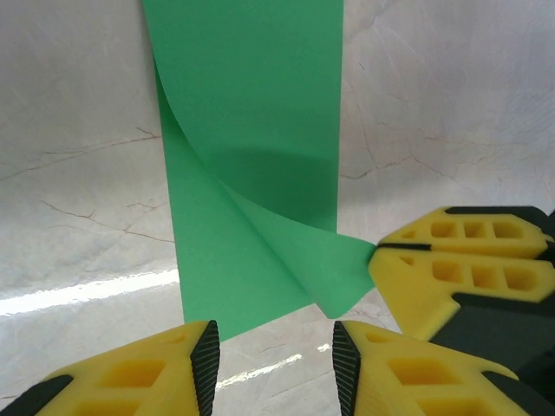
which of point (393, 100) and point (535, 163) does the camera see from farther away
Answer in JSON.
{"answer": "point (535, 163)"}

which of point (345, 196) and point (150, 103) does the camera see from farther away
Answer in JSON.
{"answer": "point (345, 196)"}

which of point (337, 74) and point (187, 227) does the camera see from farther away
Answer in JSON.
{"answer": "point (337, 74)"}

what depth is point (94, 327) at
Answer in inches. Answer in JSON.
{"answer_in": 5.6}

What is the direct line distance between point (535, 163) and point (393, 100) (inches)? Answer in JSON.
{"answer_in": 9.5}

